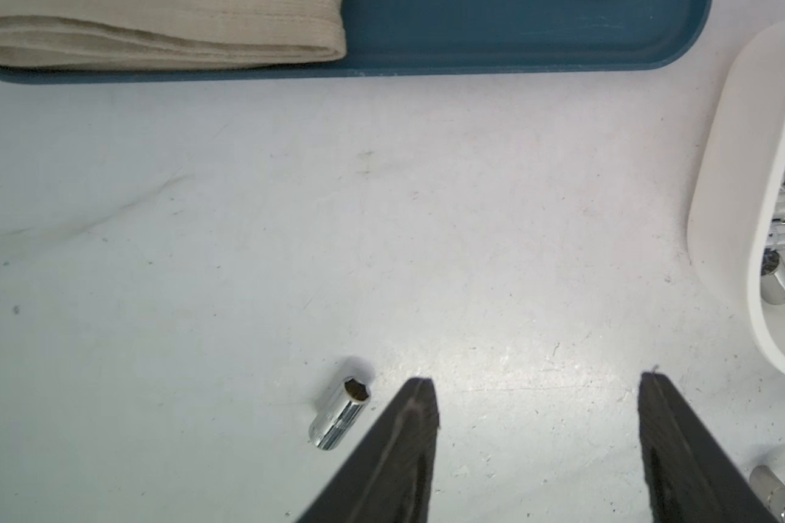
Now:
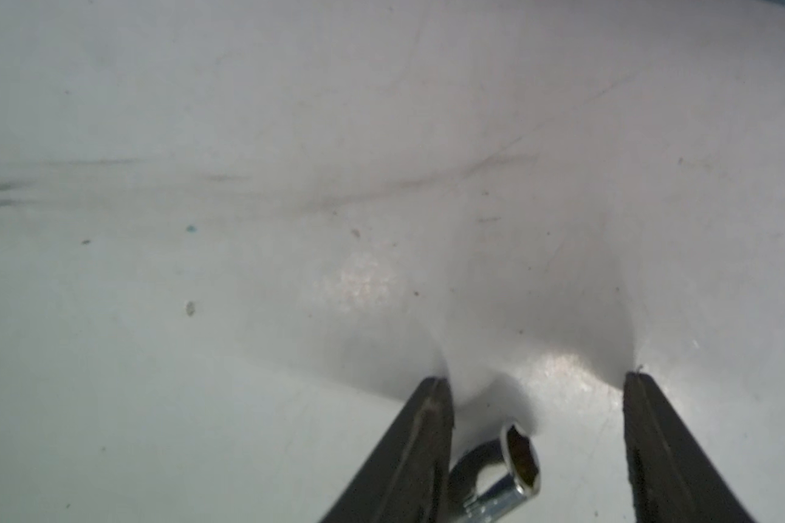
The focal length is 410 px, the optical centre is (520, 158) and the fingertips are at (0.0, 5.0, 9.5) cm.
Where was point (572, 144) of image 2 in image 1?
[210, 162]
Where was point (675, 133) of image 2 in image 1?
[262, 144]
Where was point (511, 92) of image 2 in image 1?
[167, 146]
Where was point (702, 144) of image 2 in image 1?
[279, 145]
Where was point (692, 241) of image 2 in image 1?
[295, 193]
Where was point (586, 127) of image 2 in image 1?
[214, 153]
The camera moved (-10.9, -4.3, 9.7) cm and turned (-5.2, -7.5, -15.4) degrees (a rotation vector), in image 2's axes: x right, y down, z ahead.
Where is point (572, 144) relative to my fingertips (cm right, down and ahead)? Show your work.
Match in image 1: (210, 162)
Lens distortion: small
Corrected for the turn = (210, 162) rotated by (5.2, 7.5, 15.4) degrees = (298, 56)
Shift in x = 298 - 572 = -274 px
Pixels from centre = 298 - 520 = -222 px
Depth = (focal length * move right - pixels from centre * move ahead) / shift = (410 * (-10.9) - (-222) * 9.7) / (-274) = (-4469 - (-2153.4)) / (-274) = -2315.6 / (-274) = 8.5 cm
Right of the camera = (x - centre x) * depth / focal length = (572 - 520) * 8.5 / 410 = 1.1 cm
Down from the camera = (y - centre y) * depth / focal length = (144 - 158) * 8.5 / 410 = -0.3 cm
Offset = (right, down, depth) - fingertips = (1.1, -0.3, 8.5) - (0.0, 5.0, 9.5) = (1.1, -5.3, -1.0) cm
Would the fingertips close on that exact spot? no
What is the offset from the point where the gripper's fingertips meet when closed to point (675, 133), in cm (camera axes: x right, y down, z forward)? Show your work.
Match in image 1: (262, 144)
Lens distortion: small
Corrected for the turn = (262, 144) rotated by (5.2, 7.5, 15.4) degrees = (345, 51)
Shift in x = 345 - 675 = -330 px
Pixels from centre = 345 - 520 = -175 px
Depth = (focal length * move right - pixels from centre * move ahead) / shift = (410 * (-10.9) - (-175) * 9.7) / (-330) = (-4469 - (-1697.5)) / (-330) = -2771.5 / (-330) = 8.4 cm
Right of the camera = (x - centre x) * depth / focal length = (675 - 520) * 8.4 / 410 = 3.2 cm
Down from the camera = (y - centre y) * depth / focal length = (133 - 158) * 8.4 / 410 = -0.5 cm
Offset = (right, down, depth) - fingertips = (3.2, -0.5, 8.4) - (0.0, 5.0, 9.5) = (3.2, -5.5, -1.1) cm
Would the fingertips close on that exact spot? no
